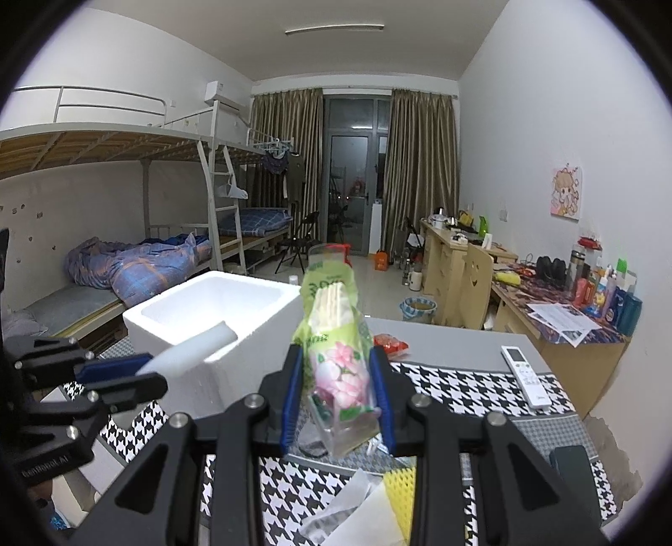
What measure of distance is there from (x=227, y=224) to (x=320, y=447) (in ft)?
11.34

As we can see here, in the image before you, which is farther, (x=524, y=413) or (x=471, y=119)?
(x=471, y=119)

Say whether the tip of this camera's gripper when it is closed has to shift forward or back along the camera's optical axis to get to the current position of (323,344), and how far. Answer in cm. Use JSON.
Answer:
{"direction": "back", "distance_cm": 2.3}

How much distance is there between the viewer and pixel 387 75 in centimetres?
295.0

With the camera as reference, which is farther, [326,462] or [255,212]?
[255,212]

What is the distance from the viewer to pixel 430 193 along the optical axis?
3453 mm

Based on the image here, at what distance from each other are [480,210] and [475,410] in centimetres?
275.6

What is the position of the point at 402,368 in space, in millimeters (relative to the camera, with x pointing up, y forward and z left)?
(-146, 434, -118)

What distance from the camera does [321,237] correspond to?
164.39 inches

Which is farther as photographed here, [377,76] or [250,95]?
[250,95]

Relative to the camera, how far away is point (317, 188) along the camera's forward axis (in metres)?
3.76

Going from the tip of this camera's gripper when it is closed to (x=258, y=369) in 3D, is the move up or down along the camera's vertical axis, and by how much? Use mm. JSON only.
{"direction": "down", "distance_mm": 49}

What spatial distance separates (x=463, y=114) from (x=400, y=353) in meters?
3.92

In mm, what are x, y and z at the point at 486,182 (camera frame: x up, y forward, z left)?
(1112, 2254, -1610)

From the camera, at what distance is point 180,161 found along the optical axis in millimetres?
2393

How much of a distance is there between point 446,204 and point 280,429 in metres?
3.94

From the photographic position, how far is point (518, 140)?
4.714 feet

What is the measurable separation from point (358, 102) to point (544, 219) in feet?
11.19

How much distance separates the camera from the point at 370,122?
134.87 inches

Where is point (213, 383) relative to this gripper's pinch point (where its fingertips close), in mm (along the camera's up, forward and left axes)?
(-45, 59, 104)

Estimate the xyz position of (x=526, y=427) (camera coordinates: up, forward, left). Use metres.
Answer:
(-0.220, 0.271, -0.295)

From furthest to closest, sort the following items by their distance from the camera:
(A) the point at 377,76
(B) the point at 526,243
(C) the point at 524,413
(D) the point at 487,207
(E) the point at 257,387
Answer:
(A) the point at 377,76 > (D) the point at 487,207 > (B) the point at 526,243 > (C) the point at 524,413 > (E) the point at 257,387

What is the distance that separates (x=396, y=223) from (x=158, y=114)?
3306 millimetres

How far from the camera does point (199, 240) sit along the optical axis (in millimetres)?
1903

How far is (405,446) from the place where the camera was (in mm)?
66

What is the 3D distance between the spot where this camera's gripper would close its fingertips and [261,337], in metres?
0.14

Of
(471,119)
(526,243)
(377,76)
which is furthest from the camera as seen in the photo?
(377,76)
